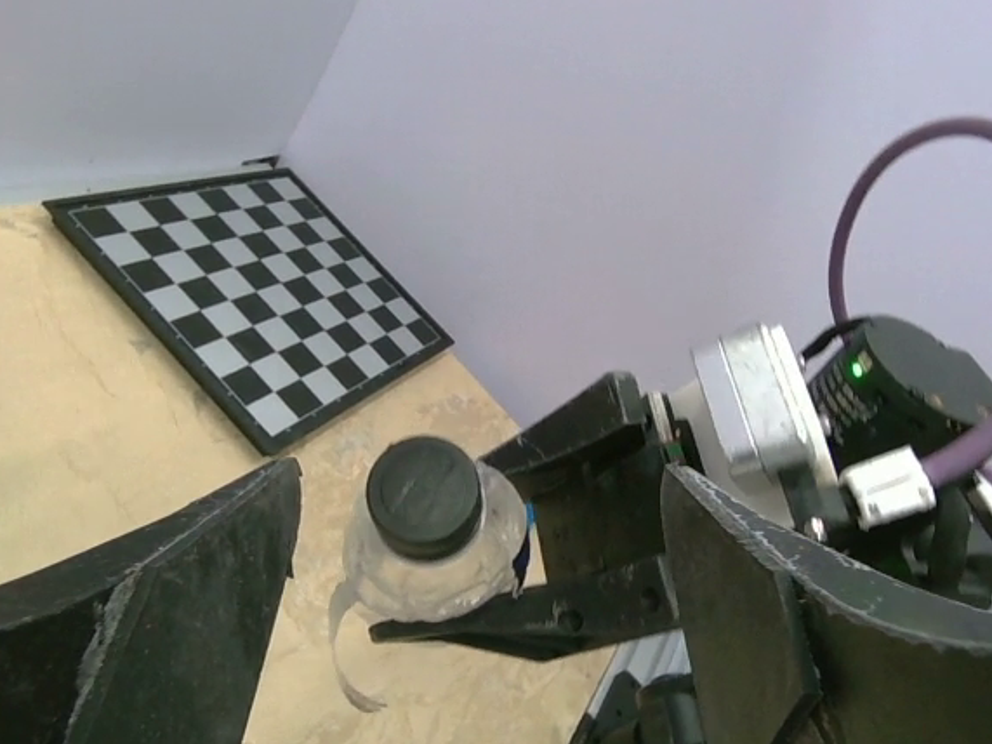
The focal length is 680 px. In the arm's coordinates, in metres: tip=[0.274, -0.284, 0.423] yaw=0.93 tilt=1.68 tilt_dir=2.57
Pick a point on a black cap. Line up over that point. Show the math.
Black cap: at (423, 496)
Spot straight below the gripper: (407, 549)
Error right in the image ≈ 0.000 m
Error up in the image ≈ 0.014 m
Image right, in the arm's axes = (cos(yaw), sin(yaw)) = (cos(0.93), sin(0.93)) = (0.598, 0.802)
Image up, in the arm's axes = (-sin(yaw), cos(yaw)) = (-0.802, 0.598)
Move = error right * image right + error up * image up = 0.000 * (0.598, 0.802) + 0.014 * (-0.802, 0.598) = (-0.011, 0.008) m
Target = tip + move = (0.274, -0.284) + (-0.011, 0.008) = (0.263, -0.276) m
Length of the move = sqrt((-0.011)^2 + 0.008^2) = 0.014 m
Lined up to begin with (within 0.02 m)? 0.014 < 0.02, so yes
